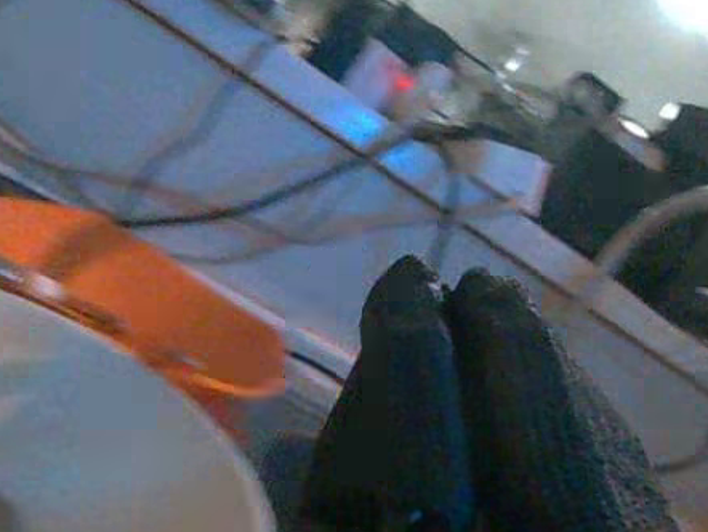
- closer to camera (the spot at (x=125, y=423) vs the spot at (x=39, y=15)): the spot at (x=125, y=423)
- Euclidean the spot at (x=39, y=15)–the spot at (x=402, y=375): 49.2 cm
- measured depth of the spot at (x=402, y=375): 6.6 cm
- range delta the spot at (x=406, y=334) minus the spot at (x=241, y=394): -22.9 cm
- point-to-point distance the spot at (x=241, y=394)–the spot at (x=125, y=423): 8.3 cm
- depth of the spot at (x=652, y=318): 59.4 cm
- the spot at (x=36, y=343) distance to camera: 22.5 cm
